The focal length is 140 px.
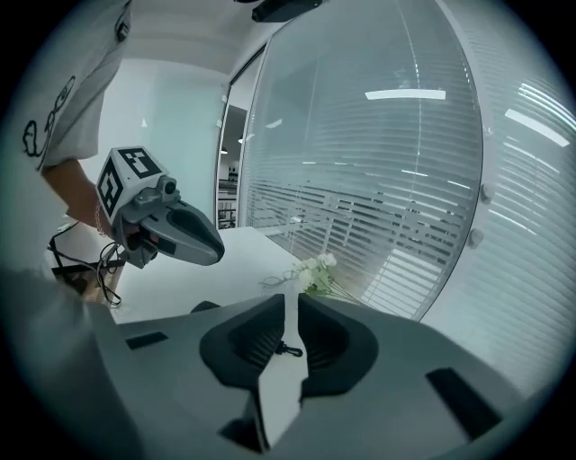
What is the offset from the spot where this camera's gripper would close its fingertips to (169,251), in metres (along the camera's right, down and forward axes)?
(-0.130, -0.025, 0.019)

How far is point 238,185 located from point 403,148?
0.896m

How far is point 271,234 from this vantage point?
67.3 centimetres

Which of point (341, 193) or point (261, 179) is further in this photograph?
point (261, 179)

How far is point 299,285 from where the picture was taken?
31.8cm

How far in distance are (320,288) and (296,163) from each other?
0.443 metres

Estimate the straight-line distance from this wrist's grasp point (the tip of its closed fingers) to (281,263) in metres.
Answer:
0.367

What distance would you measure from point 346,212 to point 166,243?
402mm

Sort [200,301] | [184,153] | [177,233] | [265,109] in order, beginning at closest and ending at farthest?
[177,233], [200,301], [265,109], [184,153]

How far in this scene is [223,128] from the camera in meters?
1.281

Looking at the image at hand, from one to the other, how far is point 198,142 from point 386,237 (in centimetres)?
182.3

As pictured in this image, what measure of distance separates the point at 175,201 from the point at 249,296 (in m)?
0.264

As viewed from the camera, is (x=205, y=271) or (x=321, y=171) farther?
(x=321, y=171)

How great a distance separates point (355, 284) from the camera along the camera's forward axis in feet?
1.215

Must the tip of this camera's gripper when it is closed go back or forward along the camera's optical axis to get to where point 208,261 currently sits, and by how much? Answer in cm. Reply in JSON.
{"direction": "forward", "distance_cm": 4.4}

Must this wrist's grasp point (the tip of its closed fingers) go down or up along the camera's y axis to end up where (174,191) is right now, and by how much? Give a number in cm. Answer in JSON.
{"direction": "up", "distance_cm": 10.3}

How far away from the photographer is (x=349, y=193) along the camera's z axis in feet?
1.201

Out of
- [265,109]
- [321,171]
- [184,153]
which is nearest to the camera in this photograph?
[321,171]

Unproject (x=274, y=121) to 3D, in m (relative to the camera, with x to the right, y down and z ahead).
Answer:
(-0.075, -0.509, 0.567)

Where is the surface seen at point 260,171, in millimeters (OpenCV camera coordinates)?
(-154, -294, 690)

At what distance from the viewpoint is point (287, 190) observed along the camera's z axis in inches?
21.88

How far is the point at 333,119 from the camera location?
1.177ft

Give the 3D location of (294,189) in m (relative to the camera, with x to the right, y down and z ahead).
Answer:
(0.020, -0.146, 0.523)

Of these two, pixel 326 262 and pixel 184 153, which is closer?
pixel 326 262

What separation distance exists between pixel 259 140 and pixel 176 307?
79.3cm

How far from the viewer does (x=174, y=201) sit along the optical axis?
0.163 m

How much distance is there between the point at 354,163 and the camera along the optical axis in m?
0.342
